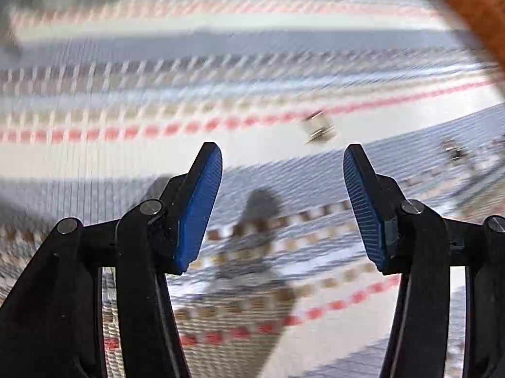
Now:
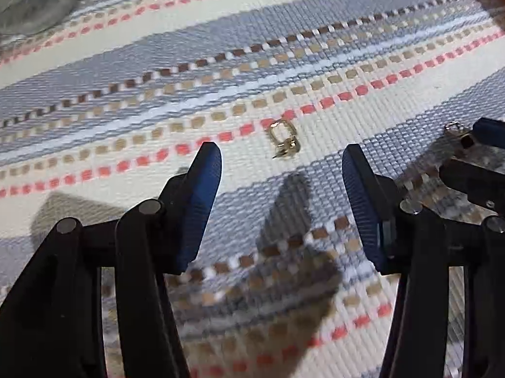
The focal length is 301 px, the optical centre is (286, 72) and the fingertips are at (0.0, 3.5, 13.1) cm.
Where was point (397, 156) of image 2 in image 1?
[391, 160]
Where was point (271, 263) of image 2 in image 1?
[258, 237]
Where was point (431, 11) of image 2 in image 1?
[431, 56]
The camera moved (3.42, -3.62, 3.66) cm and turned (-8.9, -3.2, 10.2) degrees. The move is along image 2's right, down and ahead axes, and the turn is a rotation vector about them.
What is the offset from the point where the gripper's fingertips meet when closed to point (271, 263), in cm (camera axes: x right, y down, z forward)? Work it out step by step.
In image 1: (258, 237)
Lens distortion: too large to triangulate
Depth by eye: about 12.4 cm
Right of the camera: about -0.7 cm
Down from the camera: about 9.3 cm
From the fingertips = (right, down, depth) - fingertips = (-0.7, 9.3, 12.4) - (0.0, 3.5, 13.1) = (-0.7, 5.8, -0.7) cm
Is that point where the fingertips would close? no
